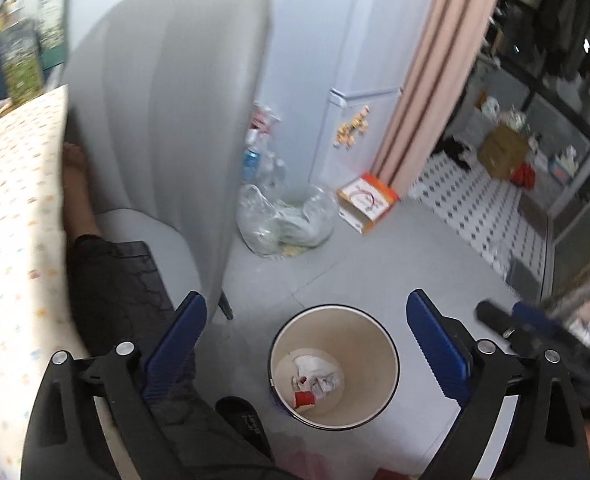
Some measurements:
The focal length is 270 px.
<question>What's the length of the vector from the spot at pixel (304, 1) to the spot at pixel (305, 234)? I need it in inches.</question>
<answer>31.6</answer>
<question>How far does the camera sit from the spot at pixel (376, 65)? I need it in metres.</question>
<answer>0.702</answer>
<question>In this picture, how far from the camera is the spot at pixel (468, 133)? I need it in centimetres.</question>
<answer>205.6</answer>
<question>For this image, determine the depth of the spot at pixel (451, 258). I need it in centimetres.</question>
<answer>116.8</answer>
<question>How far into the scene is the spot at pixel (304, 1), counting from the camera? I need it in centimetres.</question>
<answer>58.0</answer>
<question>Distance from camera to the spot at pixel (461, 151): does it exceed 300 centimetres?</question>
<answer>no</answer>
